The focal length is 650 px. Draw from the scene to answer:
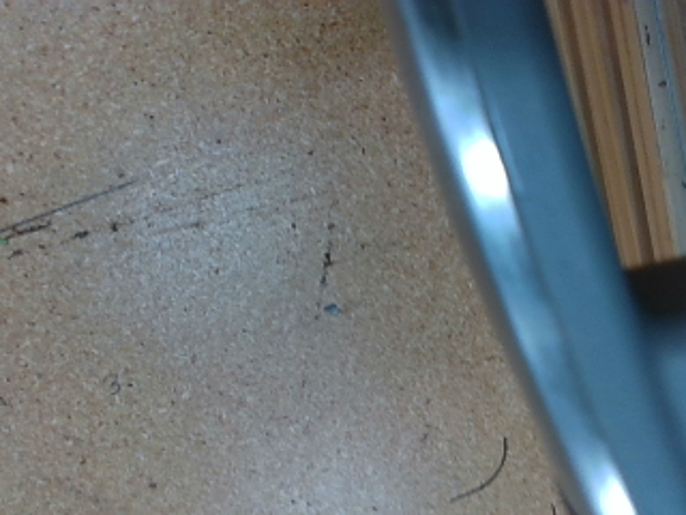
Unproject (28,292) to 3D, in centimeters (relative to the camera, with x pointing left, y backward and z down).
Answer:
(12.6, -25.7, 1.5)

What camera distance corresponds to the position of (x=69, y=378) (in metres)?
0.27

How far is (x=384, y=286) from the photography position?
11.17 inches

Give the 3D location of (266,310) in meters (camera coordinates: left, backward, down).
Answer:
(0.036, -0.277, 0.023)

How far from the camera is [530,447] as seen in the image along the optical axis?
12.46 inches

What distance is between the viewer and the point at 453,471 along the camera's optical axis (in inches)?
12.27

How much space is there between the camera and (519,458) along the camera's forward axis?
31.6cm

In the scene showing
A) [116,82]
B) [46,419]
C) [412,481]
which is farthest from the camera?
[412,481]

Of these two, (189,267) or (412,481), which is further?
(412,481)

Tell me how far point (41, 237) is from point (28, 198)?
0.050 feet

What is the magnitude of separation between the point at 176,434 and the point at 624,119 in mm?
218

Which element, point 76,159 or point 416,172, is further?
point 416,172

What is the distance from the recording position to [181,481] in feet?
0.94

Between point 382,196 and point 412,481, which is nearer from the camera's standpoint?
point 382,196

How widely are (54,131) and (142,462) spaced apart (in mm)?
141

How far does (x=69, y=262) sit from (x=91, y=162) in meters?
0.04

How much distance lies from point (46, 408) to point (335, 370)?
0.12 m

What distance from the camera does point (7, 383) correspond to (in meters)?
0.26

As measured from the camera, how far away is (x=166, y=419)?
280 mm

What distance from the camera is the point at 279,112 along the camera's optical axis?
0.26m

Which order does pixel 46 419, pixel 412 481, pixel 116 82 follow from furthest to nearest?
1. pixel 412 481
2. pixel 46 419
3. pixel 116 82

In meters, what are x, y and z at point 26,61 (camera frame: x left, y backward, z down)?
(0.117, -0.237, -0.070)

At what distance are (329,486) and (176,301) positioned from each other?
0.11 m
